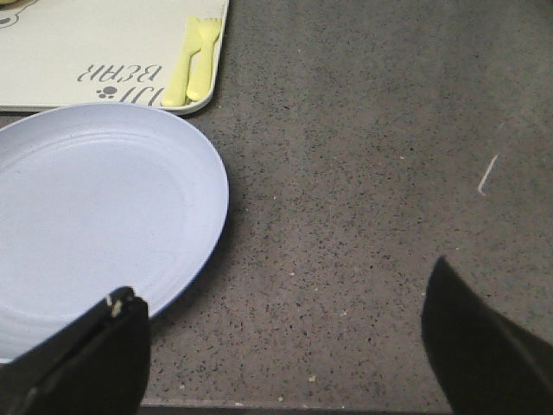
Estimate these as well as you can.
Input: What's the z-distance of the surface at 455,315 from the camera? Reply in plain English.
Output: From where the picture was taken, the surface at 455,315 is about 0.096 m away.
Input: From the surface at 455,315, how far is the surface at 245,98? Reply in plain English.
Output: The distance separating the surface at 455,315 and the surface at 245,98 is roughly 0.364 m.
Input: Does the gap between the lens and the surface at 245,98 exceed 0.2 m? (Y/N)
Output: Y.
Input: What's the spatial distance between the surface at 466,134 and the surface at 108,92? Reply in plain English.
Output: Taking depth into account, the surface at 466,134 and the surface at 108,92 are 0.350 m apart.
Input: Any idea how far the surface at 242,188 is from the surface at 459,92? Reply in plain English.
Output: The 3D distance between the surface at 242,188 and the surface at 459,92 comes to 0.248 m.
